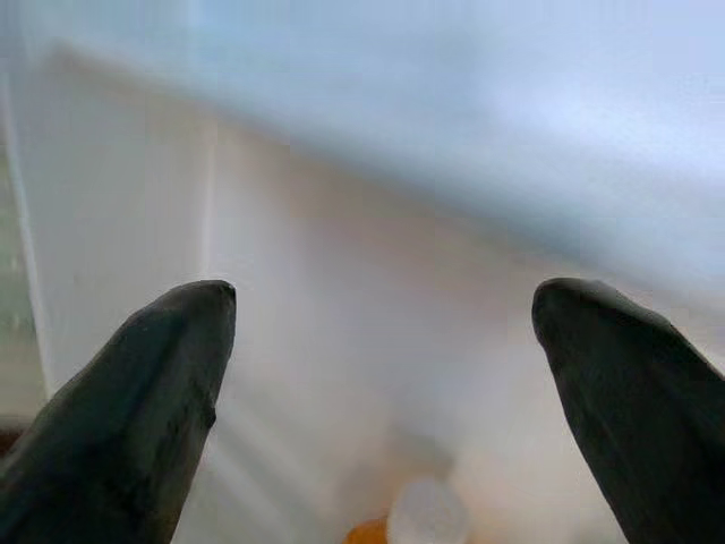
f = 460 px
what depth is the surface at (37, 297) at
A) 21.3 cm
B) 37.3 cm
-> A)
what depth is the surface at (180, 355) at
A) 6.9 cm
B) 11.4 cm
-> A)
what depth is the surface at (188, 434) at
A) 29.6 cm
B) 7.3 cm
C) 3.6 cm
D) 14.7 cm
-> B)
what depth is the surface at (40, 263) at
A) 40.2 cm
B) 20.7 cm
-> B)
